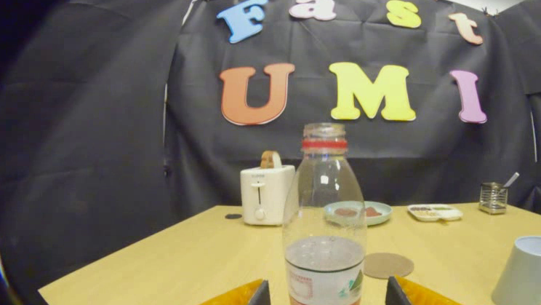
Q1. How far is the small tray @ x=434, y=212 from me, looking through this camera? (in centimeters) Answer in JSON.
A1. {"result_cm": 53}

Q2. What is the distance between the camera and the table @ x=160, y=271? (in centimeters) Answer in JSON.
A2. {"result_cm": 33}

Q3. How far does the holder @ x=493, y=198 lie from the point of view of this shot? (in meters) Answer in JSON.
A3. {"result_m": 0.47}

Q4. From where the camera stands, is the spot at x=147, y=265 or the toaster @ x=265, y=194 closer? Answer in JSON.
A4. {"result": "spot at x=147, y=265"}

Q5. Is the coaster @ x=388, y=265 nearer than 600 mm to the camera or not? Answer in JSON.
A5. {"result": true}

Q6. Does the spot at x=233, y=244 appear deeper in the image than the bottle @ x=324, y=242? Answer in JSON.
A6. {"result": true}

